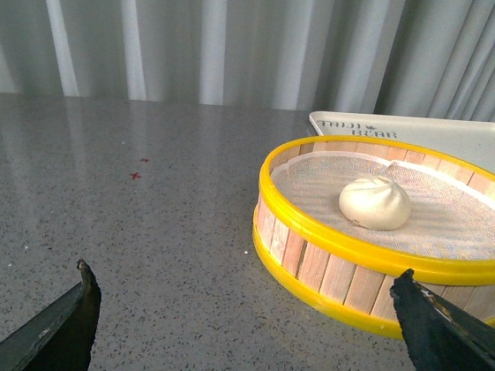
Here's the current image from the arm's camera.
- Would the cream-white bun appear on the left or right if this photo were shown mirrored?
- Left
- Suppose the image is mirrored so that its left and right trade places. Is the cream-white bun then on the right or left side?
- Left
